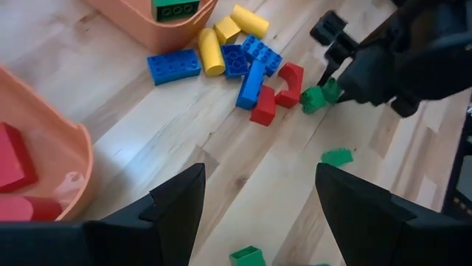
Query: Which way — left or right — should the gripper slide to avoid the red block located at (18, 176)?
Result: Right.
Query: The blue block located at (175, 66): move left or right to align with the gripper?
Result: Right.
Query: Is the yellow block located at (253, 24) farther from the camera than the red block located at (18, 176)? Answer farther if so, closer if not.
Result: Farther.
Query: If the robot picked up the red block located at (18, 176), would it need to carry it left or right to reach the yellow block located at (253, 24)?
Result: Right.
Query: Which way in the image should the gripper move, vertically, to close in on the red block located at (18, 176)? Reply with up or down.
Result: Down.
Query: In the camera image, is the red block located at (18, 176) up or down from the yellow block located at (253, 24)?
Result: Down.
